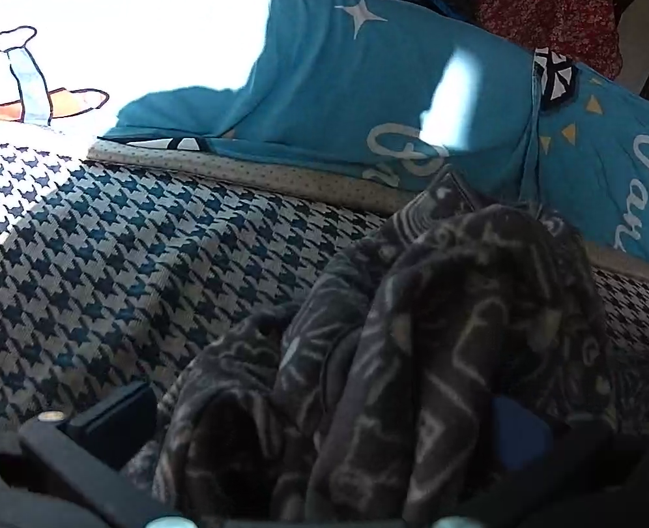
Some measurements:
Query: Give me the depth of the spot at (386, 107).
Result: Maybe 430 mm.
Query: How far does the spot at (84, 384) lie from the point of view of this shot?
Result: The camera is 238 mm from the spot at (84, 384).
Query: From where the camera stands, is the spot at (573, 476) or the spot at (626, 265) closer?
Result: It's the spot at (573, 476).
Query: If you stretched a string from the spot at (343, 154) straight to the spot at (157, 26), how long would it be?
Result: I'd say 214 mm.
Query: Give me the range from the camera to the spot at (157, 26).
Result: Depth: 389 mm.
Query: Less than 900 mm from the camera: is that where the spot at (343, 154) is?
Result: yes
